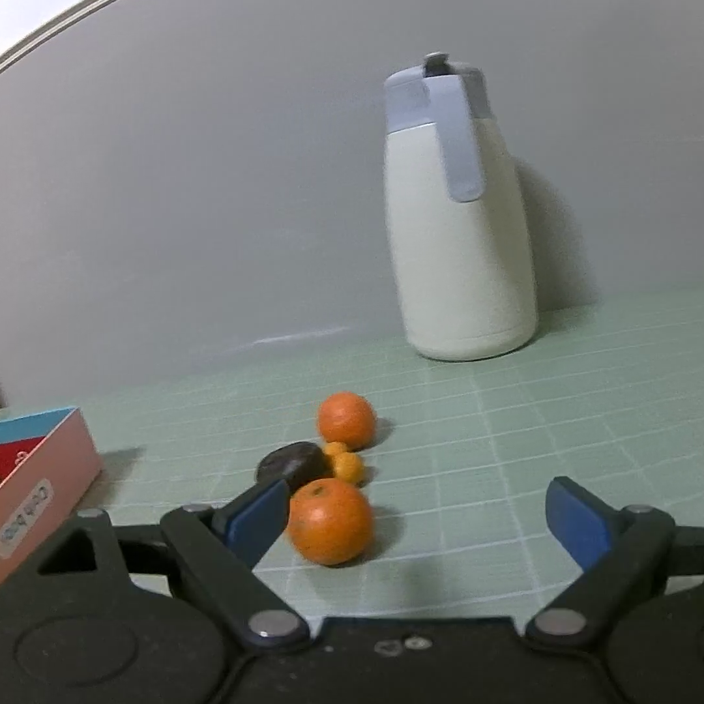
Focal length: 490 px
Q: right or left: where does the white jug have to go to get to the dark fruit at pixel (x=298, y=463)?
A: left
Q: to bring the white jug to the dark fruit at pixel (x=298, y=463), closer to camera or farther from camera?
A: closer
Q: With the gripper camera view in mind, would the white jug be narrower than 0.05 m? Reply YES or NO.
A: NO
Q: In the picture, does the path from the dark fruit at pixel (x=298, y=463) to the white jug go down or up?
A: up
